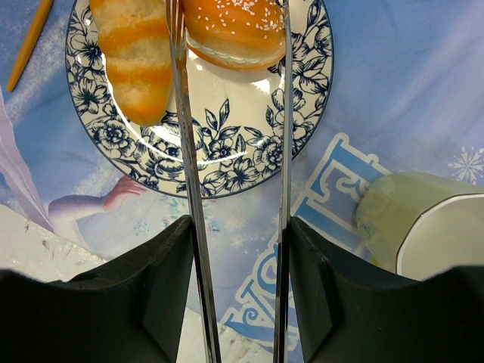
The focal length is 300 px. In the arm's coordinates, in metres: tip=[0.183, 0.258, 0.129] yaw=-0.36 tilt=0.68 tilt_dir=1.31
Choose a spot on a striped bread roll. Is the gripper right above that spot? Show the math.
Striped bread roll: pixel (136, 53)
Going straight down, the gripper lands at: (251, 182)
Gap right in the image ≈ -0.083 m
Gap up in the image ≈ 0.100 m
Image right, in the arm's axes = (cos(yaw), sin(yaw)) = (cos(-0.36), sin(-0.36)) = (0.936, -0.352)
Image up, in the arm's axes = (-sin(yaw), cos(yaw)) = (0.352, 0.936)
Move = gap right × image right + gap up × image up = -0.083 × (0.936, -0.352) + 0.100 × (0.352, 0.936) = (-0.042, 0.123) m
Goal = tip + move = (0.183, 0.258) + (-0.042, 0.123) = (0.141, 0.381) m
Length of the move = √((-0.042)² + 0.123²) = 0.130 m
Lined up (within 0.02 m)? 0.130 ≥ 0.02, so no
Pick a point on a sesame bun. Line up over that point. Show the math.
Sesame bun: pixel (234, 26)
Going straight down, the gripper lands at: (251, 182)
Gap right in the image ≈ -0.009 m
Gap up in the image ≈ 0.113 m
Image right, in the arm's axes = (cos(yaw), sin(yaw)) = (cos(-0.36), sin(-0.36)) = (0.936, -0.352)
Image up, in the arm's axes = (-sin(yaw), cos(yaw)) = (0.352, 0.936)
Move = gap right × image right + gap up × image up = -0.009 × (0.936, -0.352) + 0.113 × (0.352, 0.936) = (0.031, 0.109) m
Goal = tip + move = (0.183, 0.258) + (0.031, 0.109) = (0.214, 0.367) m
Length of the move = √(0.031² + 0.109²) = 0.113 m
Already lined up (within 0.02 m)? 0.113 ≥ 0.02, so no
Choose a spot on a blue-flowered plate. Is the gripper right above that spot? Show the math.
Blue-flowered plate: pixel (227, 151)
Going straight down, the gripper lands at: (251, 182)
Gap right in the image ≈ -0.022 m
Gap up in the image ≈ 0.025 m
Image right, in the arm's axes = (cos(yaw), sin(yaw)) = (cos(-0.36), sin(-0.36)) = (0.936, -0.352)
Image up, in the arm's axes = (-sin(yaw), cos(yaw)) = (0.352, 0.936)
Move = gap right × image right + gap up × image up = -0.022 × (0.936, -0.352) + 0.025 × (0.352, 0.936) = (-0.012, 0.031) m
Goal = tip + move = (0.183, 0.258) + (-0.012, 0.031) = (0.171, 0.289) m
Length of the move = √((-0.012)² + 0.031²) = 0.033 m
Lined up (within 0.02 m)? 0.033 ≥ 0.02, so no
